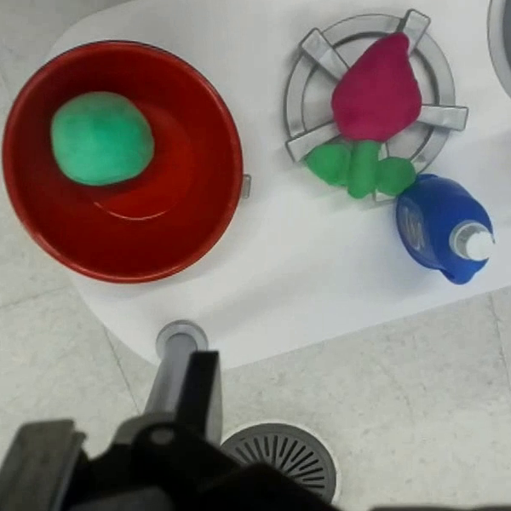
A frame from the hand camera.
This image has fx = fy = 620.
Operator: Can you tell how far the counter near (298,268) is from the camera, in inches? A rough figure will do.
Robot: approximately 20 in
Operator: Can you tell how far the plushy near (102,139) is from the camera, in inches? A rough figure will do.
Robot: approximately 16 in
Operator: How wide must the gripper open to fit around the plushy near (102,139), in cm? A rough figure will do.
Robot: approximately 6 cm
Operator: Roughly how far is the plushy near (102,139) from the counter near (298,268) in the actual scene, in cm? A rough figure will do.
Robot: approximately 18 cm
